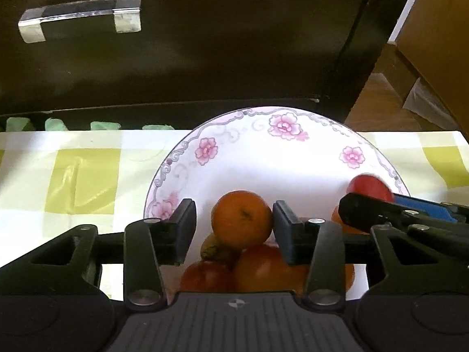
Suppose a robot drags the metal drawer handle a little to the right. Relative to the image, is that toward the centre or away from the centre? Toward the centre.
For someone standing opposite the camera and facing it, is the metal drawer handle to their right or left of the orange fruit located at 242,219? Right.
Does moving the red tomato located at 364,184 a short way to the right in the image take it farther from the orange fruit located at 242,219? Yes.
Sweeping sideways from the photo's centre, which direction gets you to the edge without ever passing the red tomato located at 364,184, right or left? Left.
